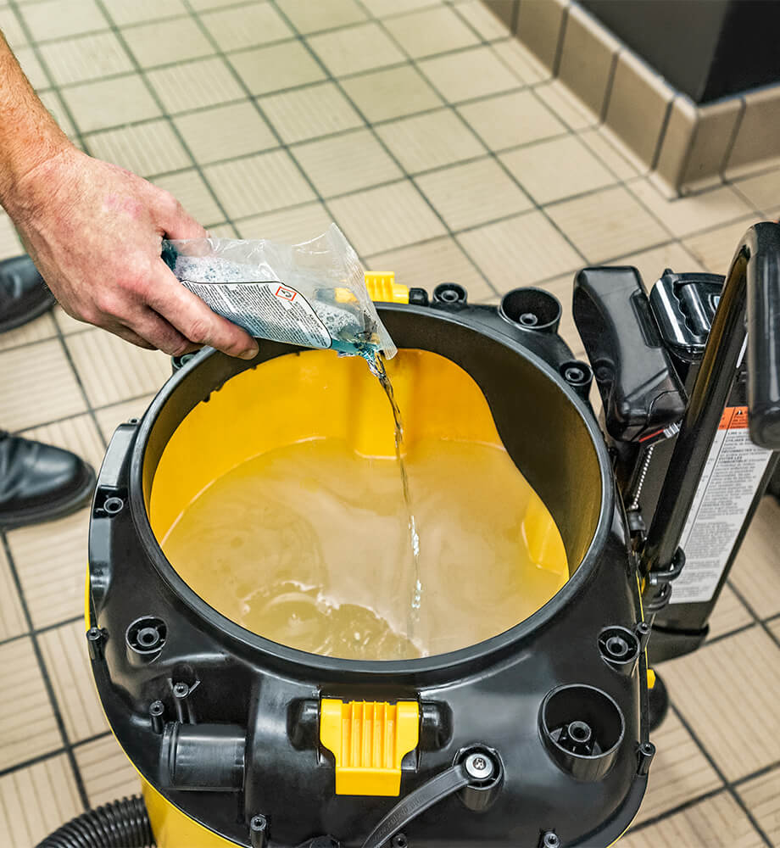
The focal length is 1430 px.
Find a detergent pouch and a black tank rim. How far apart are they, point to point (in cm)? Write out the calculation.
Detergent pouch: at (286, 290), depth: about 101.9 cm
Black tank rim: at (366, 666), depth: about 93.8 cm
Difference in the image plane: about 26.2 cm
Depth difference = 101.9 - 93.8 = 8.1 cm
Distance = sqrt(difference in the image plane^2 + depth difference^2) = sqrt(26.2^2 + 8.1^2) = 27.4 cm
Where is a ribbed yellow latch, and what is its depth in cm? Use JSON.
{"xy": [369, 743], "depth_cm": 93.8}
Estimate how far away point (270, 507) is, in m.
1.276
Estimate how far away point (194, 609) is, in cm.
96.7
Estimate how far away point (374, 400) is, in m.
1.270
